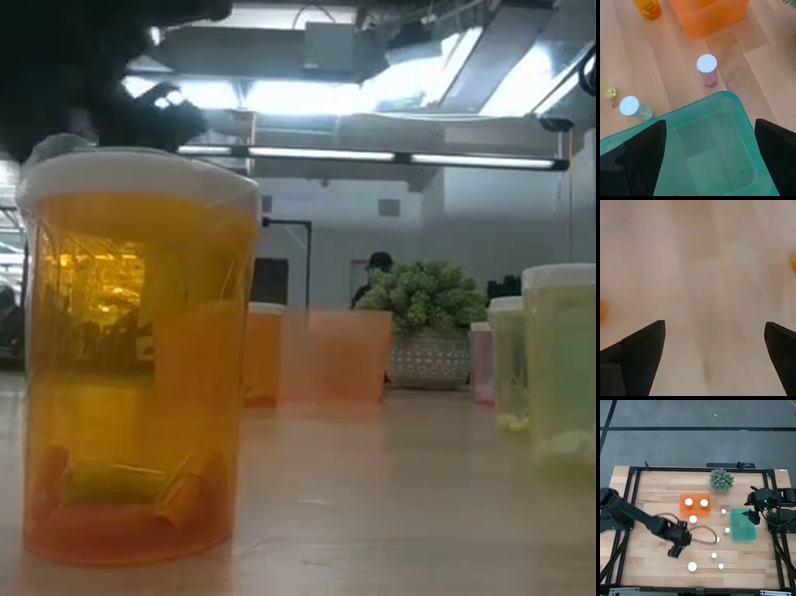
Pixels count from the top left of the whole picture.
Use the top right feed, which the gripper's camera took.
* **the small pink bottle @ [707, 68] rearward offset from the point at [622, 147]:** 15.6 centimeters
* **depth of the teal bin @ [711, 152]:** 25.5 centimeters
* **camera depth of the point at [690, 78]:** 29.2 centimeters
* **estimated depth of the point at [770, 82]:** 27.4 centimeters
* **viewer distance to the point at [642, 9]:** 31.4 centimeters
* **the point at [765, 47] camera depth:** 29.1 centimeters
